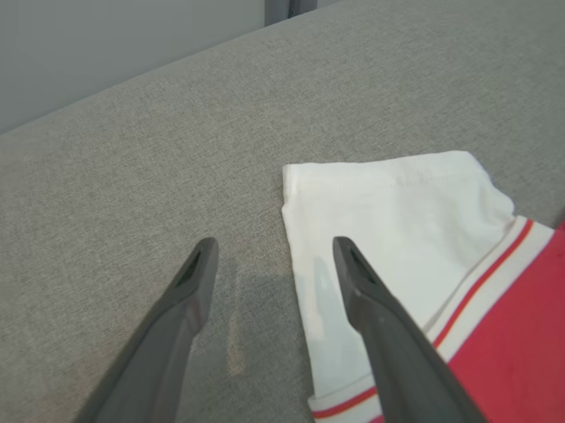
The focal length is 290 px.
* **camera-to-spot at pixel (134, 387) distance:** 59 millimetres
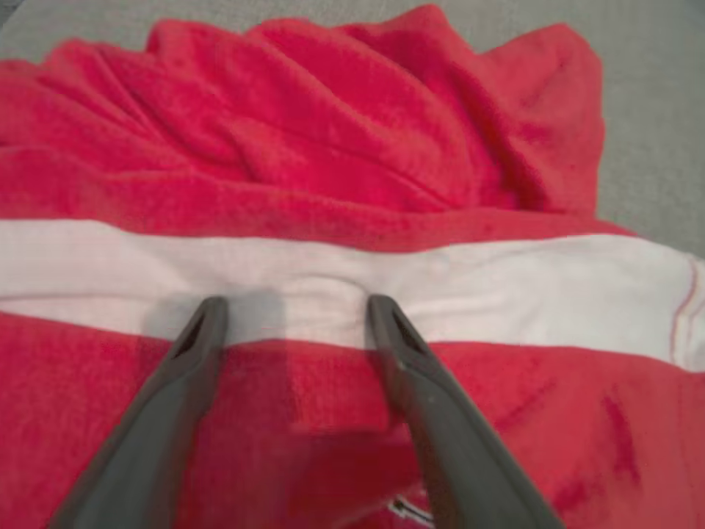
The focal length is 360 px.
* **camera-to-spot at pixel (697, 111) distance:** 184 millimetres
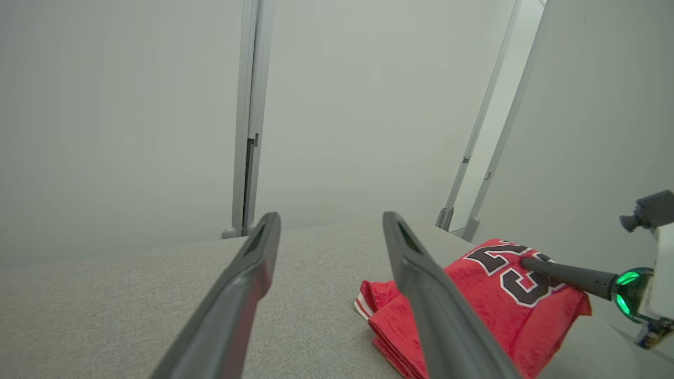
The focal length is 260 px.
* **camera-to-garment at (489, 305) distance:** 269 millimetres
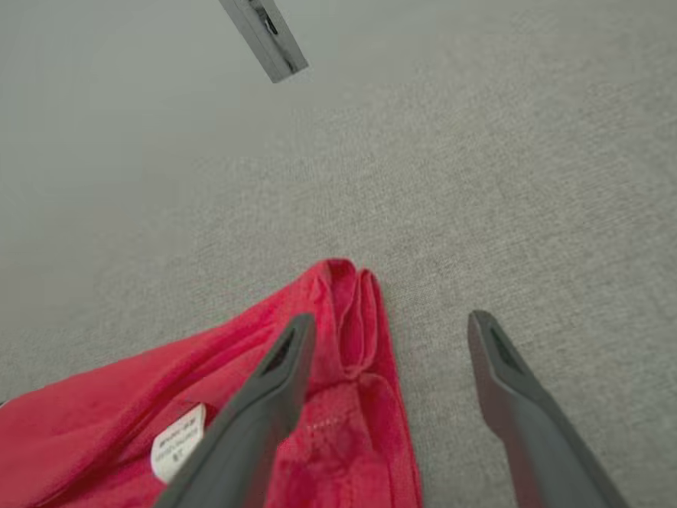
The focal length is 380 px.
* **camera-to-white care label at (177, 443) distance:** 133 millimetres
